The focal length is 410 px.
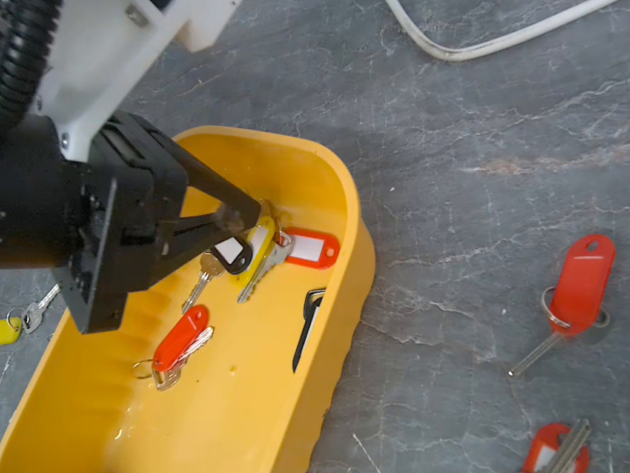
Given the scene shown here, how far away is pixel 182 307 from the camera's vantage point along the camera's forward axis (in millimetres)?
294

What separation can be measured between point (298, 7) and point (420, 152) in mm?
192

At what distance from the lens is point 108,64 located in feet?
0.53

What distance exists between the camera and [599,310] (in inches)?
7.18

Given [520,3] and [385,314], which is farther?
[520,3]

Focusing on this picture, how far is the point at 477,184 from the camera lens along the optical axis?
0.768 ft

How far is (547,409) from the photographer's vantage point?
0.583 feet

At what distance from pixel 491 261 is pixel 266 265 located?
14.3 centimetres

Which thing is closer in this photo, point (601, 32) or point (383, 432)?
point (383, 432)

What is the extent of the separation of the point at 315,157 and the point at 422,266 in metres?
0.08

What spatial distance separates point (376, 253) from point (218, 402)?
131mm

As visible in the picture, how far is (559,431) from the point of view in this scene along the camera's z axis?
0.563 ft

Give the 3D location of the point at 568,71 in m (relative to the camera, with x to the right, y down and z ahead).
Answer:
(0.150, -0.090, 0.234)

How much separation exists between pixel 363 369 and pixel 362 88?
18.6cm

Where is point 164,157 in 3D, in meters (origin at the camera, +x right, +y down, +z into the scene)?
(-0.059, -0.029, 0.169)

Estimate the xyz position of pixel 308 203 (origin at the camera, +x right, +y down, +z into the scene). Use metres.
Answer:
(-0.003, -0.020, 0.273)

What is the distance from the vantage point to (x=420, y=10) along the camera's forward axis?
0.30 m

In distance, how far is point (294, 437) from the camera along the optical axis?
0.18 meters

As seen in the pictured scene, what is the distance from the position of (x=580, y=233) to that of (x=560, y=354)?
0.06m

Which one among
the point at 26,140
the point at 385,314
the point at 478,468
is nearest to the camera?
the point at 26,140

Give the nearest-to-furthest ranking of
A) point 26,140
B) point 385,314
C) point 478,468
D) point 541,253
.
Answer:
point 26,140
point 478,468
point 541,253
point 385,314

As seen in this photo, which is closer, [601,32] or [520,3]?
[601,32]

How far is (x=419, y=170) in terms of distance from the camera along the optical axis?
0.26m
